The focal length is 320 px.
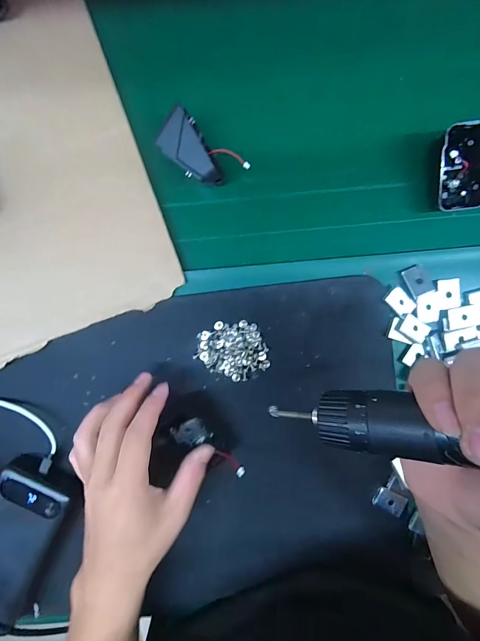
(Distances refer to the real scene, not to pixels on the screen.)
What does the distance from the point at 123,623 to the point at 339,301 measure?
310 mm

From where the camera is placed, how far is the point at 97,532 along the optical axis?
24.2 centimetres

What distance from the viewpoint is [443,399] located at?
144 millimetres

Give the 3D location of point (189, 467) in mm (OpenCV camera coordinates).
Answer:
(-41, 119, 263)

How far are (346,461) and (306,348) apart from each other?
0.126 metres

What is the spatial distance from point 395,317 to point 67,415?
328mm

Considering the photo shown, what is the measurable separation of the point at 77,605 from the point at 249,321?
263 mm

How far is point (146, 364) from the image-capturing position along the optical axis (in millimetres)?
309

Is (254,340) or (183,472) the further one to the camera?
(254,340)

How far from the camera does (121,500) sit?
23.4 cm

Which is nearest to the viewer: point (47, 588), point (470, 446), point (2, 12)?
point (470, 446)

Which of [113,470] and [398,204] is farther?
[398,204]

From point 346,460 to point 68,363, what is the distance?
293 mm

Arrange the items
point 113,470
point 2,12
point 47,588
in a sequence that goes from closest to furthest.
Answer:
point 113,470 < point 2,12 < point 47,588

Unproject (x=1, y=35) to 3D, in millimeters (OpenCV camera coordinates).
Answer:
(-215, -256, 292)

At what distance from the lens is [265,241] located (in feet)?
1.047

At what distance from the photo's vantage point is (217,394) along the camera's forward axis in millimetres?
314

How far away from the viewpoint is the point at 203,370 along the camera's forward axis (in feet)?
1.028

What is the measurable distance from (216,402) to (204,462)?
0.059m

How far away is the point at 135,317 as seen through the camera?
306 mm

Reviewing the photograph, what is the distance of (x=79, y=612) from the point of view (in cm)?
24.9

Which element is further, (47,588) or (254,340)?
(47,588)

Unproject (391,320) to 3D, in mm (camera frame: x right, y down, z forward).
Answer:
(142, 0, 303)
